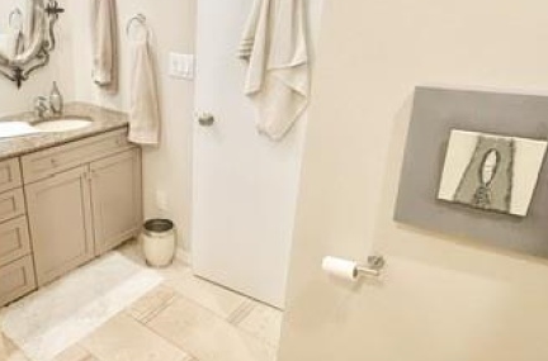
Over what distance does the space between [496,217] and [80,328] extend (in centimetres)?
178

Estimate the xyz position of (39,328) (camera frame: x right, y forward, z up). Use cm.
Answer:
(-117, 187, -74)

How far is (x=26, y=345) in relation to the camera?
176 centimetres

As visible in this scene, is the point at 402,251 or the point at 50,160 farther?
the point at 50,160

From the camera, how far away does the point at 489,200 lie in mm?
1190

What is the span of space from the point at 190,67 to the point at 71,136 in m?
0.73

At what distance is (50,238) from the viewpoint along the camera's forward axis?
207 centimetres

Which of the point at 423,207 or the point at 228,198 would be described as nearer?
the point at 423,207

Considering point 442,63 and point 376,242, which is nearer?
point 442,63

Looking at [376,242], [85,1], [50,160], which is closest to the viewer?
[376,242]

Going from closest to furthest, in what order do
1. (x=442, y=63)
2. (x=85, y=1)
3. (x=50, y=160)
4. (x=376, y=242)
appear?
(x=442, y=63), (x=376, y=242), (x=50, y=160), (x=85, y=1)

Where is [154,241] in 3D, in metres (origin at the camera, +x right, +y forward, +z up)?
(-0.75, 2.45, -0.37)

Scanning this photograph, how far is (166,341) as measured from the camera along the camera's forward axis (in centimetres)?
197

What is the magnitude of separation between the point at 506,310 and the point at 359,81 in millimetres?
718

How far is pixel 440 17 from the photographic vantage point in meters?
1.13

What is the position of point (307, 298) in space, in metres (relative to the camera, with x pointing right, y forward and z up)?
(0.09, 1.57, -0.42)

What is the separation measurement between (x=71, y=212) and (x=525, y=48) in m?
2.04

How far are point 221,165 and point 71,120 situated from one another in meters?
1.00

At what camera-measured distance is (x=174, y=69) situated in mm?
2229

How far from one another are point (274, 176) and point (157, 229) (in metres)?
0.86

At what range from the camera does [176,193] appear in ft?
8.17

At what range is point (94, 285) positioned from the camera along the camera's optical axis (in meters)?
2.24

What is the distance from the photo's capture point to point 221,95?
82.2 inches
